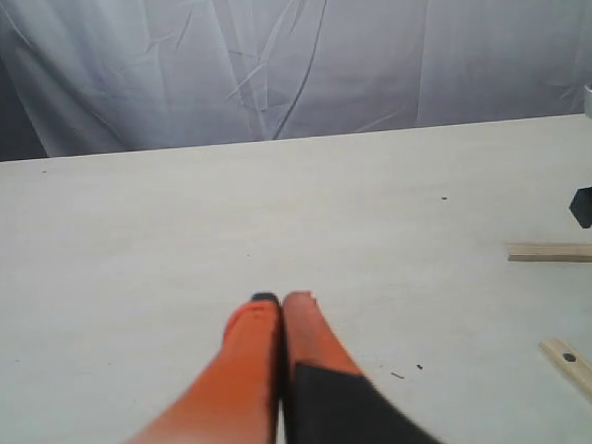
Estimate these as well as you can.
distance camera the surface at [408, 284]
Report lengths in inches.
17.2
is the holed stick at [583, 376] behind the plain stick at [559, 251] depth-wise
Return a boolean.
False
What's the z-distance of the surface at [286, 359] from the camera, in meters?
0.099
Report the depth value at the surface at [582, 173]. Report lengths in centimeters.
60.8
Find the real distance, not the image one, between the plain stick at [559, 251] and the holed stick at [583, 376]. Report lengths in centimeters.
14.2
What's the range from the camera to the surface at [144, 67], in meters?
0.795
